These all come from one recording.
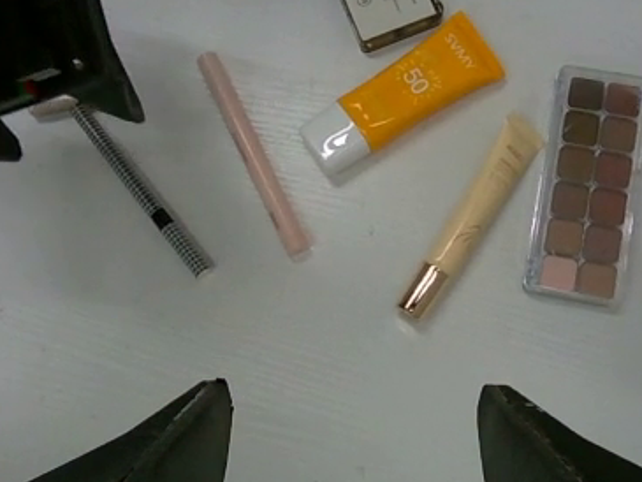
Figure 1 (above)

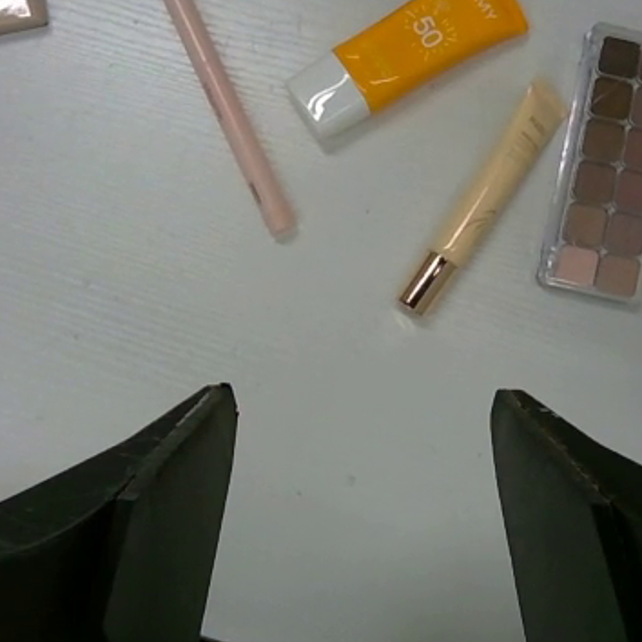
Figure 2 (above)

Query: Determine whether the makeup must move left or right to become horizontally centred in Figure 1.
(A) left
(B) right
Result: A
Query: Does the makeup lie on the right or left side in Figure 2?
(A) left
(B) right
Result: B
